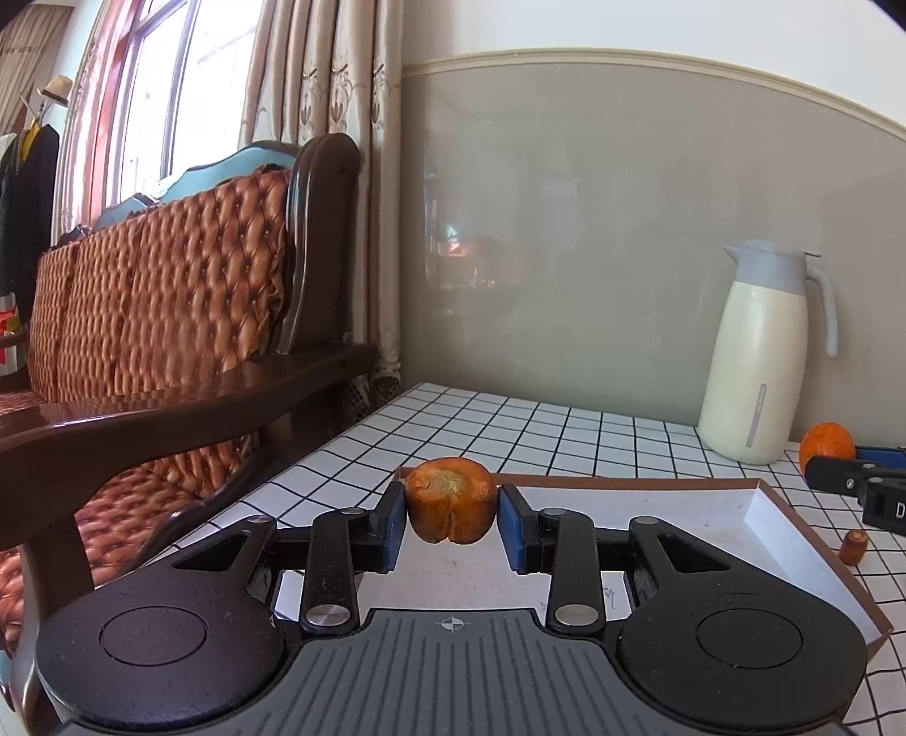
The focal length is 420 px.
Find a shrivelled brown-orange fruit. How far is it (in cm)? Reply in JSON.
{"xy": [451, 500], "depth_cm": 13.6}
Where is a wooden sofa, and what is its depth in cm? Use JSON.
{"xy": [170, 317], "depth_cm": 61.7}
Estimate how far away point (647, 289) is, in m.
0.56
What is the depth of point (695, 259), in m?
0.52
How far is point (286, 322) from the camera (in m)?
0.55
